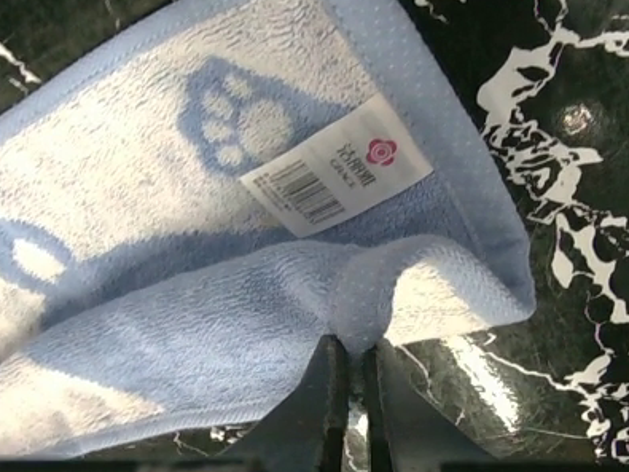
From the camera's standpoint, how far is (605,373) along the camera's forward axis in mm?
226

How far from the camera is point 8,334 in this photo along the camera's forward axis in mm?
256

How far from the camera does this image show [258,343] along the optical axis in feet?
0.622

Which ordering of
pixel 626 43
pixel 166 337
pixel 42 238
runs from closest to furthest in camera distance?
pixel 626 43, pixel 166 337, pixel 42 238

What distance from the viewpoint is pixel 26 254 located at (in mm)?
229

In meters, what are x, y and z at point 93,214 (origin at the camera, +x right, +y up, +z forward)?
(-0.073, 0.007, 0.214)

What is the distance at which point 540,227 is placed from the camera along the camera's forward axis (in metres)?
0.193

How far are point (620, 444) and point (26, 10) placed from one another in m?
0.265

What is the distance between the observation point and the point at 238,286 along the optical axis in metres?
0.188

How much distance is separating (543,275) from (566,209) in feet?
0.087

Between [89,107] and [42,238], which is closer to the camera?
[89,107]

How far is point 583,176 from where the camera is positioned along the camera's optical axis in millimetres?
180

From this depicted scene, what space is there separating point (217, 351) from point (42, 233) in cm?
7.7

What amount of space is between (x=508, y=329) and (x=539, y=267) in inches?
1.18

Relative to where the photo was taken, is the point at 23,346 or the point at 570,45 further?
the point at 23,346

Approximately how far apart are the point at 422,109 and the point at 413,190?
2.6 centimetres

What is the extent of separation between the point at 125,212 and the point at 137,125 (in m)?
0.034

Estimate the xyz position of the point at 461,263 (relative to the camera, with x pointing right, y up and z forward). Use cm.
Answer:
(4.1, -0.8, 17.0)

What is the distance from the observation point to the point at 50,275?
233 millimetres

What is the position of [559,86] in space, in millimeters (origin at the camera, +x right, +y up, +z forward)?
(66, 40, 166)

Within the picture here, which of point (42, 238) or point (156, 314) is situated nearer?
point (156, 314)

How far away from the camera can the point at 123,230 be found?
21.5cm

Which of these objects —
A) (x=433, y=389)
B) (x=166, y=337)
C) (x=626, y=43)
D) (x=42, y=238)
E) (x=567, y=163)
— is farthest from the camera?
(x=433, y=389)
